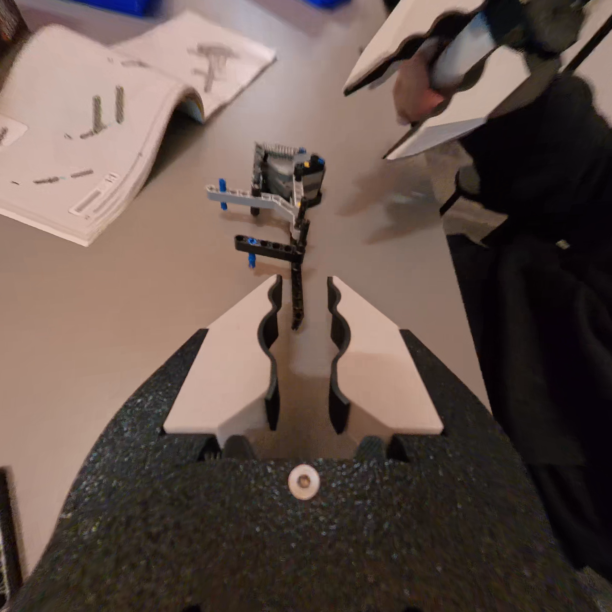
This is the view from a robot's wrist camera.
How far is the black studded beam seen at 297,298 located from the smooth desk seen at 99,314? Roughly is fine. 13 centimetres
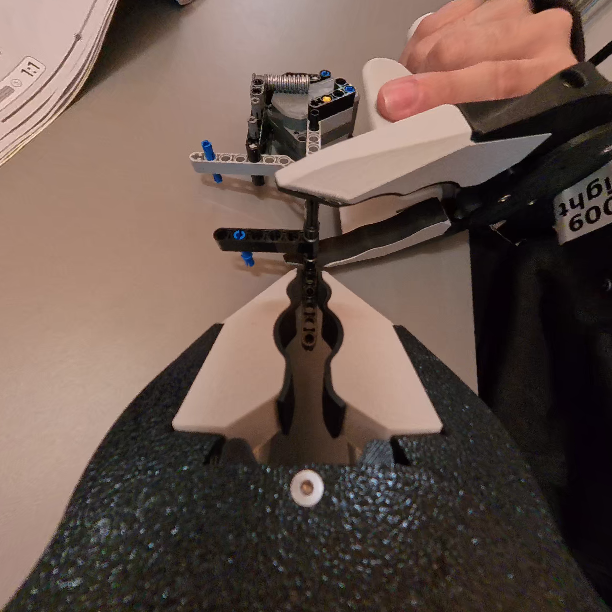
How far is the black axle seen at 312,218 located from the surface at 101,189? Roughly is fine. 12 centimetres
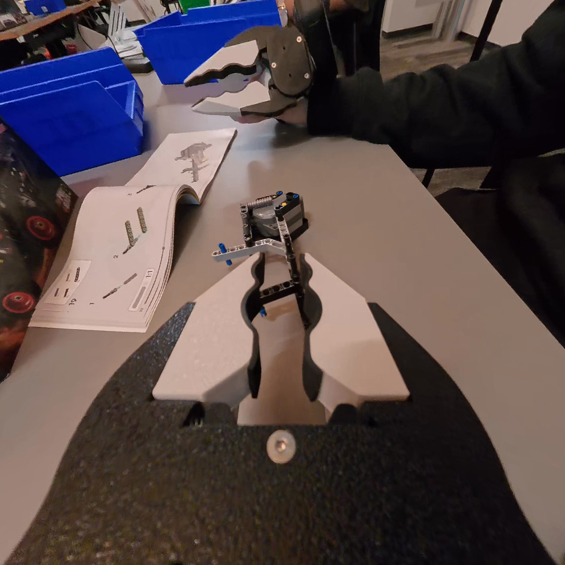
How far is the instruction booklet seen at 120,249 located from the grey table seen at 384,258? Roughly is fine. 27 centimetres
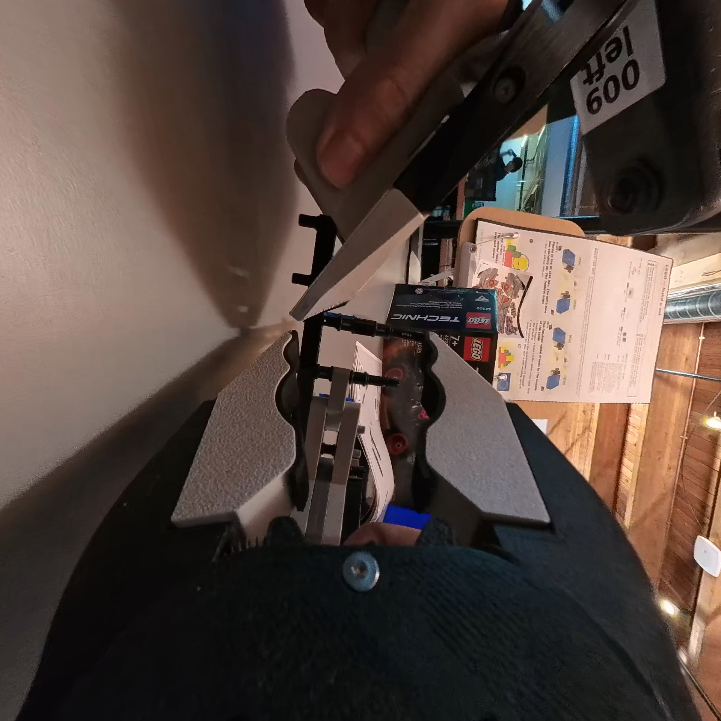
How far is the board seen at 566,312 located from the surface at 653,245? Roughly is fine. 449 centimetres
